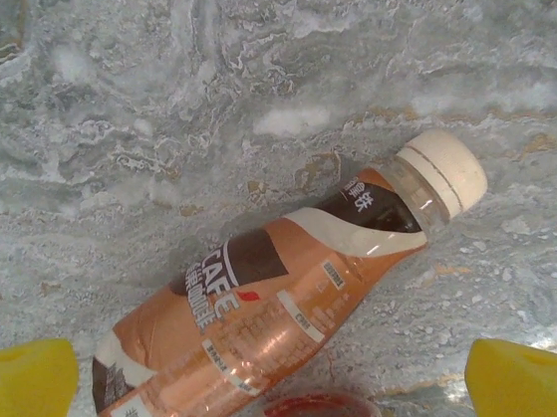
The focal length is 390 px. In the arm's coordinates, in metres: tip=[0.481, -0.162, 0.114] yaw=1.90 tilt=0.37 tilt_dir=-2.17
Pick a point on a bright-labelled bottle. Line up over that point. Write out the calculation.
Bright-labelled bottle: at (252, 311)
Going straight down, the gripper lands at: (297, 301)
Offset right in the image ≈ -0.015 m
Offset up in the image ≈ -0.003 m
Image right, in the arm's axes = (cos(yaw), sin(yaw)) = (cos(1.90), sin(1.90)) = (-0.323, 0.946)
Image up, in the arm's axes = (-sin(yaw), cos(yaw)) = (-0.946, -0.323)
Move = offset right · image right + offset up · image up = -0.015 · (-0.323, 0.946) + (-0.003) · (-0.946, -0.323) = (0.008, -0.013) m
Goal = tip + move = (0.481, -0.162) + (0.008, -0.013) = (0.489, -0.175) m
Length of the move = √(0.008² + (-0.013)²) = 0.015 m
Lined up to begin with (within 0.02 m)? 0.015 < 0.02, so yes
